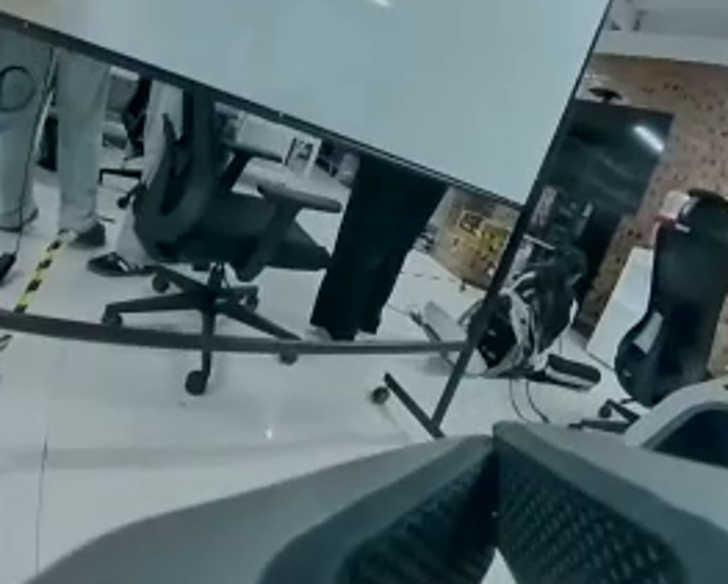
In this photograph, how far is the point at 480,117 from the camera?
900 mm

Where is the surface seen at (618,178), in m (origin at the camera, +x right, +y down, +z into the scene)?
(1.707, -0.751, 2.397)

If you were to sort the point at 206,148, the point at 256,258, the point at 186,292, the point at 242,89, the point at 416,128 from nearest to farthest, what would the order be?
the point at 242,89, the point at 416,128, the point at 206,148, the point at 256,258, the point at 186,292

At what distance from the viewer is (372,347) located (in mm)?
1106

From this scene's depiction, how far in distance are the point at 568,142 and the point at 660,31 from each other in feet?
5.548

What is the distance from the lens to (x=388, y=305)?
2.657 metres

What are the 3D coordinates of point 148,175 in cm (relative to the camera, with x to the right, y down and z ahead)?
(-67.8, -33.1, 126.7)

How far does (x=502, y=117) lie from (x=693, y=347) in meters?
1.287

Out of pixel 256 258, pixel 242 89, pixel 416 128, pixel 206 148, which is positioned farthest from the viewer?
pixel 256 258

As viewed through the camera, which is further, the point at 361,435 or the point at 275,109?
the point at 361,435

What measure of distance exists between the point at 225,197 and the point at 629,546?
138.5 cm

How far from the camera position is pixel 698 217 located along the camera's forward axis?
49.33 inches

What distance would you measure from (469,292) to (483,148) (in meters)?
2.607

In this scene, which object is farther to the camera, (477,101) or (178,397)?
(178,397)

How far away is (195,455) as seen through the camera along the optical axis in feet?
3.847

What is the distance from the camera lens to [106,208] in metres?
2.208

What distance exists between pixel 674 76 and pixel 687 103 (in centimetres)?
32.6

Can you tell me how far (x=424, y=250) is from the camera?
426.5cm

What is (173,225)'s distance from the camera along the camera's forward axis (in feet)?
3.906

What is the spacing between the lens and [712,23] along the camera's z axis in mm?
2262

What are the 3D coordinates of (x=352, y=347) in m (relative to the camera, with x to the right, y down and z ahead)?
(-0.029, 0.139, 1.082)

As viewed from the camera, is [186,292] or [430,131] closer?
[430,131]

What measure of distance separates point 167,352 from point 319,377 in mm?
563
